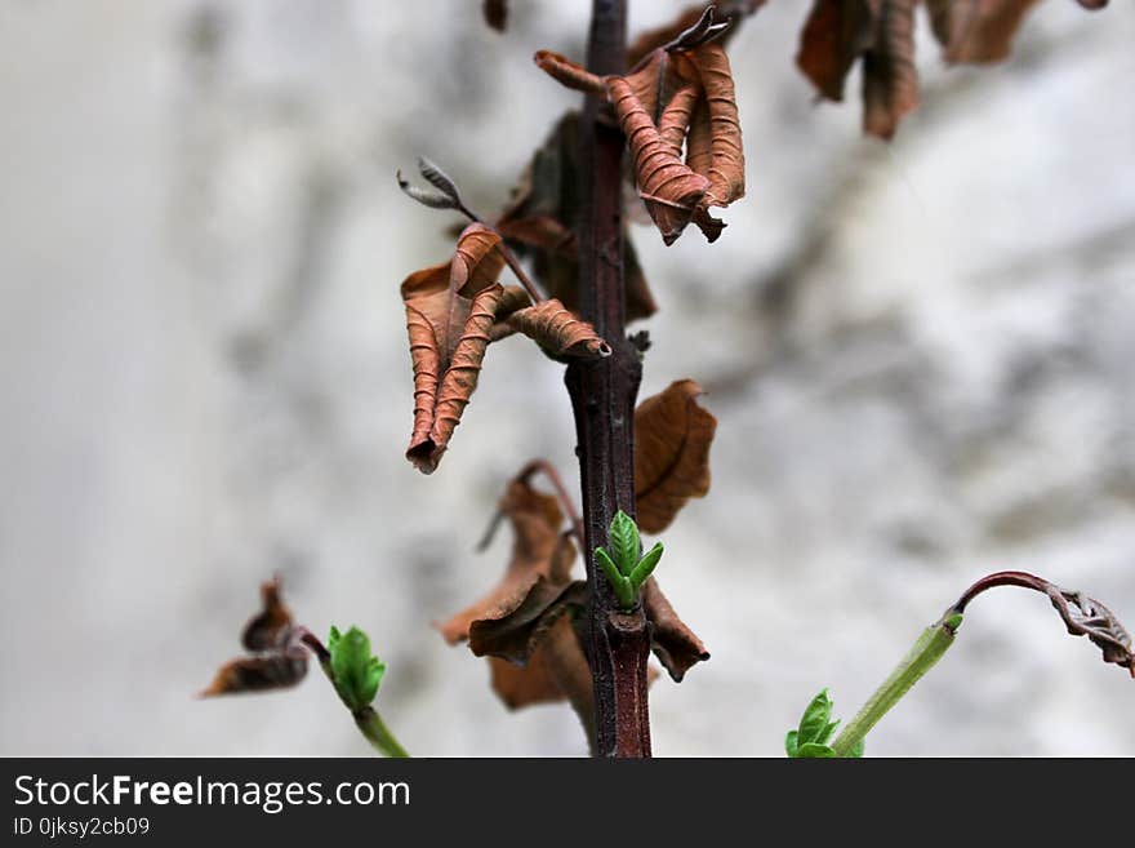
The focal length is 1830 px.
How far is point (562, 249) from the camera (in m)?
0.328
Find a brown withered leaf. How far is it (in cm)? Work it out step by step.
Position in the image: (450, 337)
Edges: (422, 471), (473, 223)
Size in the image = √((473 - 422)² + (471 - 223)²) = 253 px
Real size ≈ 3.6 cm
Distance = focal length · real size / size in the image = 1830 · 3.6 / 253 = 26.0 cm
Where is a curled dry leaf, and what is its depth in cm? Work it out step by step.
Position in the image: (532, 613)
Edges: (521, 479), (537, 701)
Size in the image = √((537 - 521)² + (701 - 479)²) = 223 px
Real size ≈ 3.8 cm
Distance = focal length · real size / size in the image = 1830 · 3.8 / 223 = 31.2 cm
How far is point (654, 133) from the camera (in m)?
0.266
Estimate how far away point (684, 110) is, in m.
0.272
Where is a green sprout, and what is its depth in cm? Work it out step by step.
Position in the image: (626, 559)
Edges: (622, 510), (631, 608)
Size in the image = √((631 - 622)² + (608 - 510)²) = 98 px
Real size ≈ 1.4 cm
Distance = focal length · real size / size in the image = 1830 · 1.4 / 98 = 26.1 cm
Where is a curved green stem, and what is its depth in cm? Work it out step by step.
Position in the image: (899, 682)
Edges: (836, 755), (960, 613)
Size in the image = √((960 - 836)² + (755 - 613)²) = 189 px
Real size ≈ 2.8 cm
Distance = focal length · real size / size in the image = 1830 · 2.8 / 189 = 27.1 cm
